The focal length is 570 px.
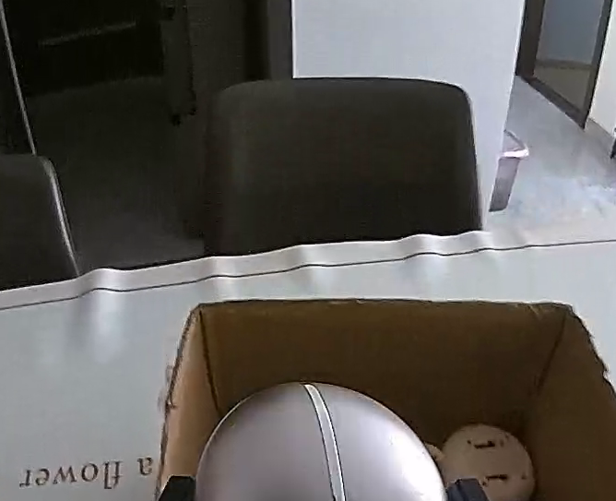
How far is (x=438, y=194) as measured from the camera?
2.610ft

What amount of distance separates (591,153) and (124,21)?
2.623m

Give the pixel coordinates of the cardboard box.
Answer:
(404,405)

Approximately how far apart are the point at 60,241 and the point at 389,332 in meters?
0.451

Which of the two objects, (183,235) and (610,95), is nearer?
(183,235)

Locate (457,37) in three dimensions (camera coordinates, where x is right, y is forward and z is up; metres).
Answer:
(0.382, 1.384, 0.571)

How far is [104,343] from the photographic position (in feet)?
1.716

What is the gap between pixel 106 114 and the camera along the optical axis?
289.6cm

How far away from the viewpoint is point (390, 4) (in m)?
1.304

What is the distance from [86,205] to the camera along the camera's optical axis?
6.995 feet

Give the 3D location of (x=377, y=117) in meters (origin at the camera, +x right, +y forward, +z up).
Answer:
(0.094, 0.768, 0.186)

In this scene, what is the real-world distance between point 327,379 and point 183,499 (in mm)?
269

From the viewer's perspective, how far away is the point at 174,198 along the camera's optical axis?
84.01 inches

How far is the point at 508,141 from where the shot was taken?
1976 millimetres

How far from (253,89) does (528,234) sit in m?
0.407

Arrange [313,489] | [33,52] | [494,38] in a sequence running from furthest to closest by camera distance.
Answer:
[33,52] > [494,38] > [313,489]

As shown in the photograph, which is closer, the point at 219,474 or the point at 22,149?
the point at 219,474

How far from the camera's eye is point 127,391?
1.555 ft
